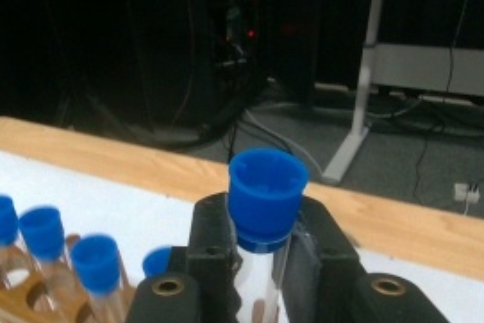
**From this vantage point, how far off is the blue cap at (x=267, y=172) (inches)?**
about 2.8 in

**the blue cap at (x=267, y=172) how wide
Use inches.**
about 0.5 in

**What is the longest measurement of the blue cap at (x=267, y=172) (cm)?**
about 1.9 cm

